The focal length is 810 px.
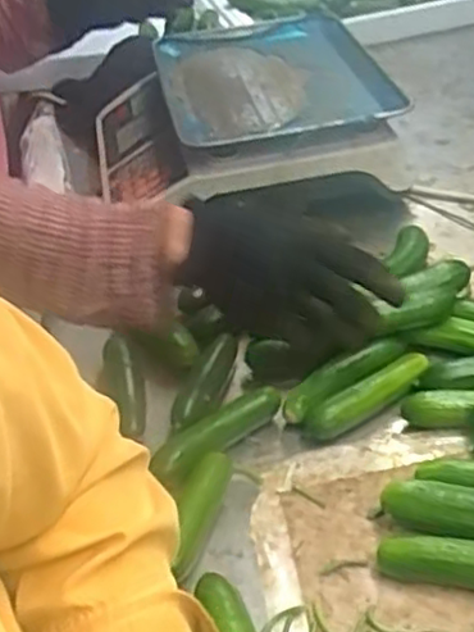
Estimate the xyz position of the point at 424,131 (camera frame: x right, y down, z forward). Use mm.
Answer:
(238, -233, 1032)

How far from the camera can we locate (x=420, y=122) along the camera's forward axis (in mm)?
1055

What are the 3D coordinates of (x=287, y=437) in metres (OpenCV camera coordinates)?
(0.040, 0.096, 0.635)

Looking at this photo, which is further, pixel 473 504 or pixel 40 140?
pixel 40 140

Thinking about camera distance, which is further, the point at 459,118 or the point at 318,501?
the point at 459,118

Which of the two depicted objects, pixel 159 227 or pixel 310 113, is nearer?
pixel 159 227

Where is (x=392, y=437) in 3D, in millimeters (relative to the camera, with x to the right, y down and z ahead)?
(119, 93, 616)

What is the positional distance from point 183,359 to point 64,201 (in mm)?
177

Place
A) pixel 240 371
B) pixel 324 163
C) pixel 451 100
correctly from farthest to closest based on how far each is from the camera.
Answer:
pixel 451 100
pixel 324 163
pixel 240 371

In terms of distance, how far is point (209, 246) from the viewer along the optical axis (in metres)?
0.60

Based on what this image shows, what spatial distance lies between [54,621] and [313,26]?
3.032 ft

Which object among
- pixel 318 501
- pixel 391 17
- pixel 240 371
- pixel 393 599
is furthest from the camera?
pixel 391 17

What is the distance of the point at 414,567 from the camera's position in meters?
0.51

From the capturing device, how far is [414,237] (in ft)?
2.54

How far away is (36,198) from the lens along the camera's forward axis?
589 millimetres

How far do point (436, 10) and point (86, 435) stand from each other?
42.60 inches

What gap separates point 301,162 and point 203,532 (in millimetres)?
419

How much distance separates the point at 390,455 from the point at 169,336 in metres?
0.21

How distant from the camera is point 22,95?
3.756 ft

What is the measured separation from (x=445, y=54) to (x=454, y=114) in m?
0.23

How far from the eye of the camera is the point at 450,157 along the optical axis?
97.3 cm

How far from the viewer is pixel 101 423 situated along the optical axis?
40.9 cm

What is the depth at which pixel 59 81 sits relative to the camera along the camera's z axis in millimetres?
1111
